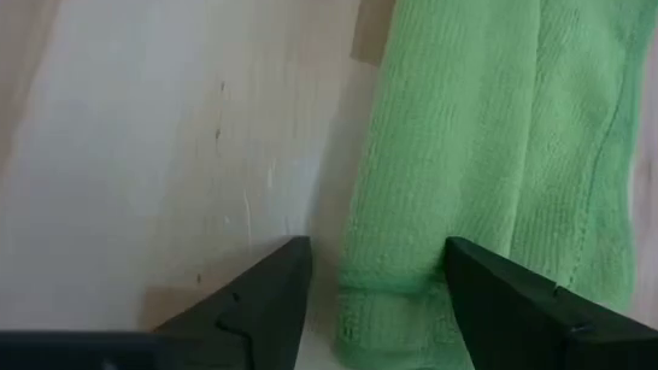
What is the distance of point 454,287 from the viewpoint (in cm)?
9.6

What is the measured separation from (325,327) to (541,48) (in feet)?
0.363

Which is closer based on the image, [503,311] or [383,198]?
[503,311]

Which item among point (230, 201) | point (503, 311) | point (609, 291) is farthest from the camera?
point (609, 291)

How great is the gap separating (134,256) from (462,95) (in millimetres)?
94

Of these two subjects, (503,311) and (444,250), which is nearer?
(503,311)

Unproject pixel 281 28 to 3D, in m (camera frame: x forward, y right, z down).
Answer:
(0.104, -0.013, -0.042)

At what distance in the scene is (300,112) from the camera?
0.104 m

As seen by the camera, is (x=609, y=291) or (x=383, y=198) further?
(x=609, y=291)

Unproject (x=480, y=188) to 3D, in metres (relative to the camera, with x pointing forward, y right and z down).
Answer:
(0.111, 0.043, 0.001)

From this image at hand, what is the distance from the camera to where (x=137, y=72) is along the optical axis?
9.2cm

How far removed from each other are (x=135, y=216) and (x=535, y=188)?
0.114m

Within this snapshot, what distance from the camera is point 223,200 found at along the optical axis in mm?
97

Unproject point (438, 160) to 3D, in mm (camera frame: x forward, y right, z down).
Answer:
(104, 29, -6)

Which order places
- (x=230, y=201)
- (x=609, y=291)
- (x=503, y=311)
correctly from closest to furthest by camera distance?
1. (x=503, y=311)
2. (x=230, y=201)
3. (x=609, y=291)

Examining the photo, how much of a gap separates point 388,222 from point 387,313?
24 millimetres

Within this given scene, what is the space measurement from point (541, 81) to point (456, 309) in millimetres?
80

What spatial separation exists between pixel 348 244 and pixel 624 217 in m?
0.105

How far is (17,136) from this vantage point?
0.083 metres

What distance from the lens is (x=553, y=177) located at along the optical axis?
0.123m

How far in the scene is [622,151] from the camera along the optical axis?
13.6 centimetres

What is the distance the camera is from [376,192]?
100mm

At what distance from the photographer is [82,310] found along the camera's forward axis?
86 mm
